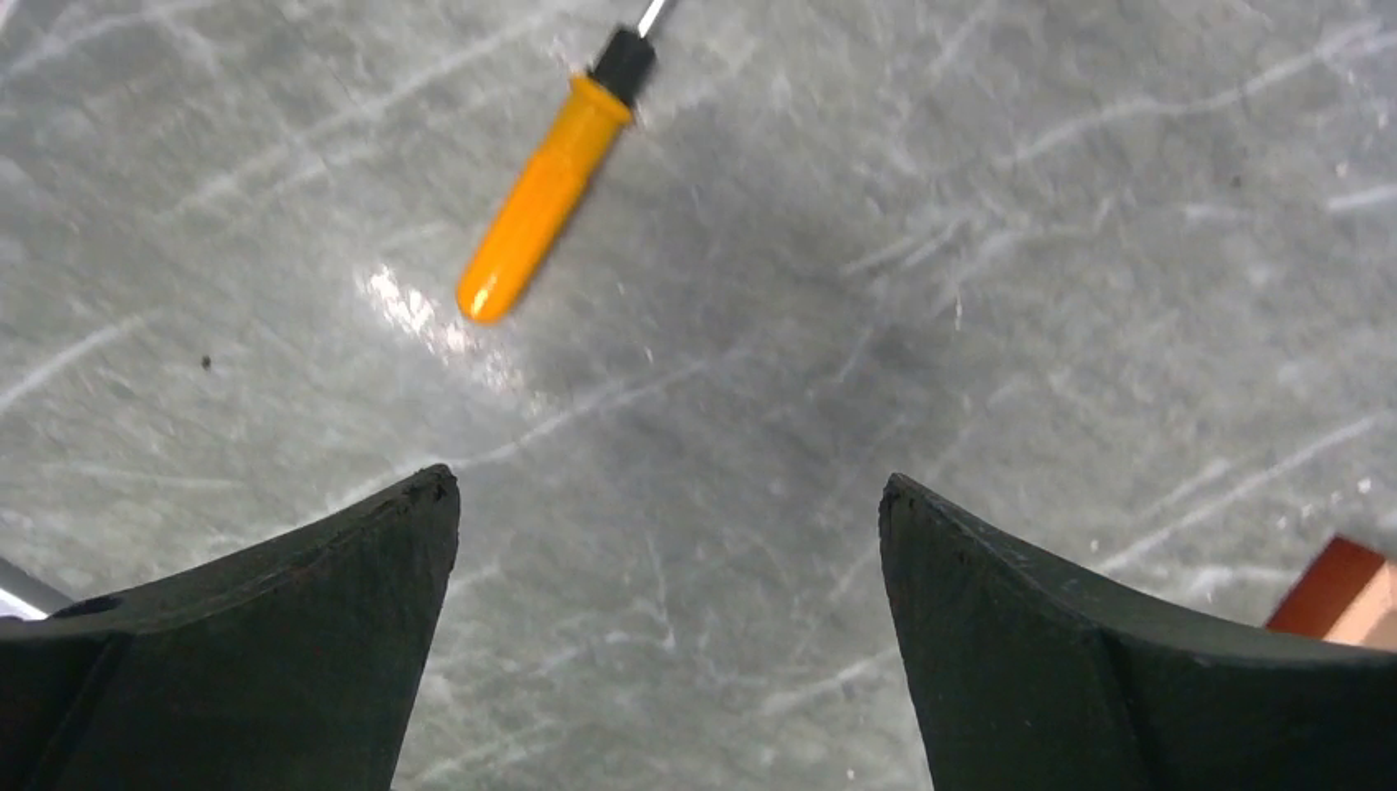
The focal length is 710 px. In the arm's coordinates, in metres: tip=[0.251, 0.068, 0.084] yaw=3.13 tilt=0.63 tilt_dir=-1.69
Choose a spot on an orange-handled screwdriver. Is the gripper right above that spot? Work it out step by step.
Orange-handled screwdriver: pixel (593, 116)
Spot straight below the gripper: (659, 391)
Gap right in the picture ~ -0.017 m
Gap up in the picture ~ 0.079 m
Picture right, in the arm's axes = (cos(yaw), sin(yaw)) = (cos(3.13), sin(3.13)) = (-1.000, 0.012)
Picture up, in the arm's axes = (-sin(yaw), cos(yaw)) = (-0.012, -1.000)
Move = gap right * picture right + gap up * picture up = -0.017 * (-1.000, 0.012) + 0.079 * (-0.012, -1.000) = (0.016, -0.079) m
Target = tip + move = (0.251, 0.068) + (0.016, -0.079) = (0.267, -0.011) m
Length of the move = sqrt(0.016**2 + (-0.079)**2) = 0.081 m
Lined up (within 0.02 m)? 0.081 >= 0.02, so no
